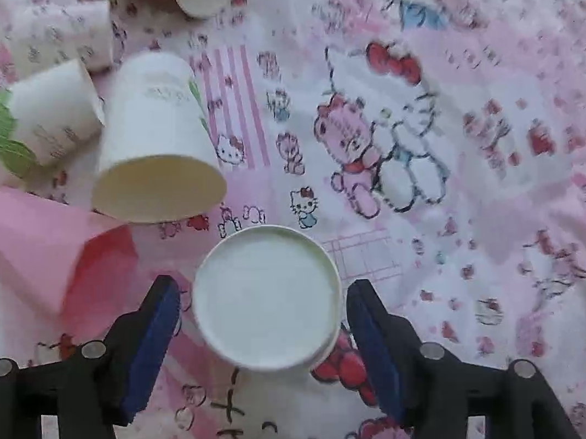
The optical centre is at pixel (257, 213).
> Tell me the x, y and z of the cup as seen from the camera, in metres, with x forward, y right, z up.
[0.114, 0.002, -0.035]
